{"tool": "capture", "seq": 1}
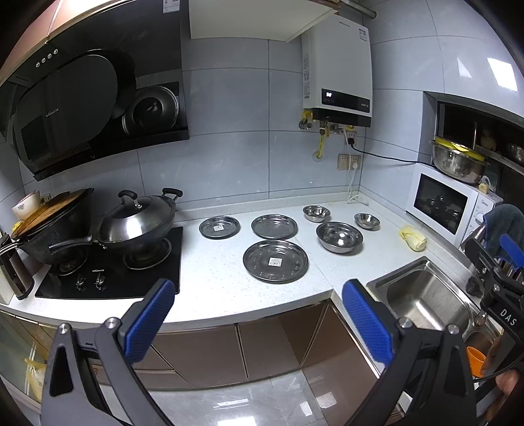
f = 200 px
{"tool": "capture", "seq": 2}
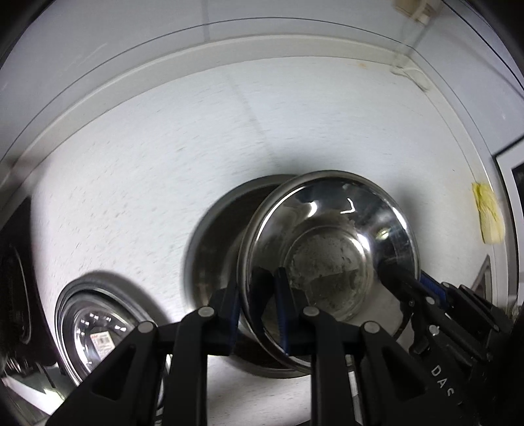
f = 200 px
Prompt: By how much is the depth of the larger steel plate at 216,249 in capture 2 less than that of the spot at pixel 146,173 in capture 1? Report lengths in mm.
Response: 591 mm

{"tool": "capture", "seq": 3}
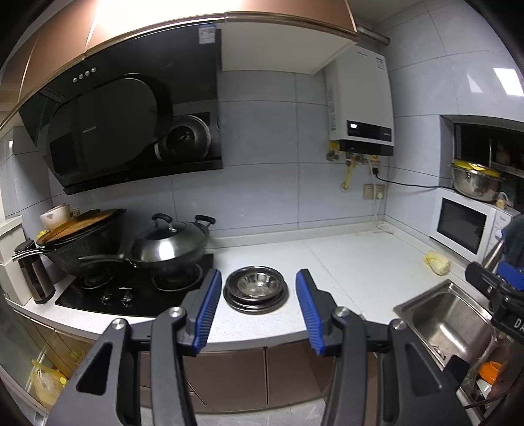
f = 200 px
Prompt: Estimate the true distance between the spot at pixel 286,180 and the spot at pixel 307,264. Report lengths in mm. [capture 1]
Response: 473 mm

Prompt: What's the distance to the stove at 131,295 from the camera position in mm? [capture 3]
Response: 552 mm

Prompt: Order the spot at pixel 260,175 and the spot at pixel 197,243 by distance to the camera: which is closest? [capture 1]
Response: The spot at pixel 197,243

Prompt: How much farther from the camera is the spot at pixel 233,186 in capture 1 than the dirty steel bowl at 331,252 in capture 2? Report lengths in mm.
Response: 753 mm

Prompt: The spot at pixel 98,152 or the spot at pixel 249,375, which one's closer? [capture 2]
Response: The spot at pixel 249,375

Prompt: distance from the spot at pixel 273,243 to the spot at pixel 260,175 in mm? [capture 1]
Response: 354 mm

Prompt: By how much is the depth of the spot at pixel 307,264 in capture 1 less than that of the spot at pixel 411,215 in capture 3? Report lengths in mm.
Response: 214 mm

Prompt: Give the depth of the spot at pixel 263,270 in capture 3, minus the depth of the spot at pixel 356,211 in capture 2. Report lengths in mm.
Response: 512 mm

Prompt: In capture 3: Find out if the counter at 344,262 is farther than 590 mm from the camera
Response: Yes

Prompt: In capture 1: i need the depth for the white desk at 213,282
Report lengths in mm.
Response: 558 mm

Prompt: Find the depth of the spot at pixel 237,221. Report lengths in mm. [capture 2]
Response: 166 mm

